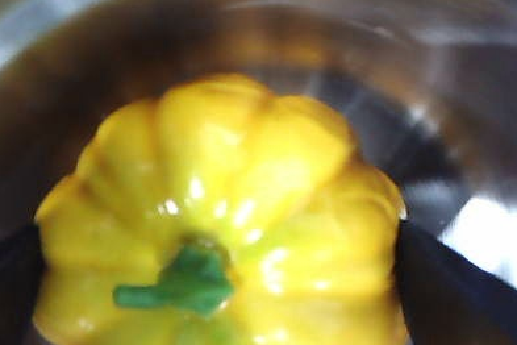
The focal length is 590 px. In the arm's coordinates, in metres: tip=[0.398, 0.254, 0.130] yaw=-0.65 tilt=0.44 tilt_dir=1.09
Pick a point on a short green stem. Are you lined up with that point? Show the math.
Short green stem: pixel (192, 283)
Spot straight below the gripper: (220, 243)
Gap right in the image ~ -0.003 m
Gap up in the image ~ -0.002 m
Image right, in the arm's axes = (cos(yaw), sin(yaw)) = (cos(-0.65), sin(-0.65)) = (0.796, -0.605)
Image up, in the arm's axes = (-sin(yaw), cos(yaw)) = (0.605, 0.796)
Move = gap right * image right + gap up * image up = -0.003 * (0.796, -0.605) + (-0.002) * (0.605, 0.796) = (-0.004, 0.000) m
Goal = tip + move = (0.398, 0.254) + (-0.004, 0.000) = (0.394, 0.254) m
Distance to move = sqrt((-0.004)**2 + 0.000**2) = 0.004 m
Lined up (within 0.02 m)? 0.004 < 0.02, so yes
